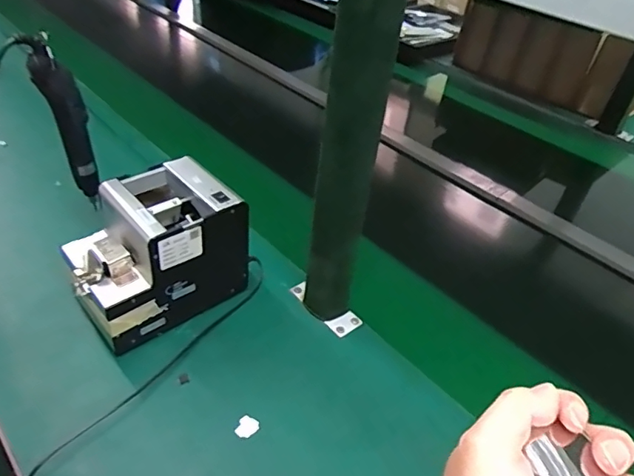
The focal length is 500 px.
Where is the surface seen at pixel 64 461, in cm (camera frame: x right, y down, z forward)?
(-23.9, 21.2, 46.7)

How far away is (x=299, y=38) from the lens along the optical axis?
173.1 cm

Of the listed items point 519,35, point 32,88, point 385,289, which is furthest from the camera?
point 519,35

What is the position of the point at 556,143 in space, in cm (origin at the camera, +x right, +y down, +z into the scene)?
(63.0, -24.9, 131.9)

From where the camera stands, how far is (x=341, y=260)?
22.39 inches

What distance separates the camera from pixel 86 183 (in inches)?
26.07

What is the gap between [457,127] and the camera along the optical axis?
1.52 metres

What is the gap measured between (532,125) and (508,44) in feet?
0.74

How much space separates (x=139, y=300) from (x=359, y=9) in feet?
1.18

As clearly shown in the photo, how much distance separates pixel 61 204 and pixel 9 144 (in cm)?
21.1

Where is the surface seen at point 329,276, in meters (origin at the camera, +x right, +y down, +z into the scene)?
(0.015, 0.045, 0.589)

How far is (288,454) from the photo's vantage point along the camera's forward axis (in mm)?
502

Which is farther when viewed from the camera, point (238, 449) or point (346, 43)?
point (238, 449)

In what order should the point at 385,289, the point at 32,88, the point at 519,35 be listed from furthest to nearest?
1. the point at 519,35
2. the point at 32,88
3. the point at 385,289

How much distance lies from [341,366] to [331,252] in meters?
0.14

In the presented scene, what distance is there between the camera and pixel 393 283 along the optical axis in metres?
0.67

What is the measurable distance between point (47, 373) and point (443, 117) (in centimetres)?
133.2

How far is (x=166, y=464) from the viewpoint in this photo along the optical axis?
48.1 centimetres

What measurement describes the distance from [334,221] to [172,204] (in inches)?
7.46

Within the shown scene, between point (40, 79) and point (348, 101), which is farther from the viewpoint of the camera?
point (40, 79)

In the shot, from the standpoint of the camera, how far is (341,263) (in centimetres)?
57.3

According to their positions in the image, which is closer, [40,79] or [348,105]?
[348,105]

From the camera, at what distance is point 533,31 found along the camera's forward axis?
1212 millimetres
